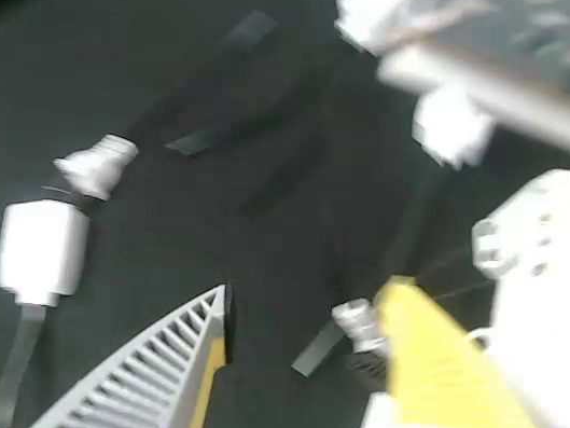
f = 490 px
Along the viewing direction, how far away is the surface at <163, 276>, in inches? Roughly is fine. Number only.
11
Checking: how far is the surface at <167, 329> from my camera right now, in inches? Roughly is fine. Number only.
4
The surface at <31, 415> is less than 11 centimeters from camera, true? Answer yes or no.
No
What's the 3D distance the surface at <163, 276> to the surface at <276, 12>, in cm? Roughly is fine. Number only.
20
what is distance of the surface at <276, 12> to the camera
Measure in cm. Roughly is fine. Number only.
35
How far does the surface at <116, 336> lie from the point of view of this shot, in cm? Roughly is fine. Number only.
26
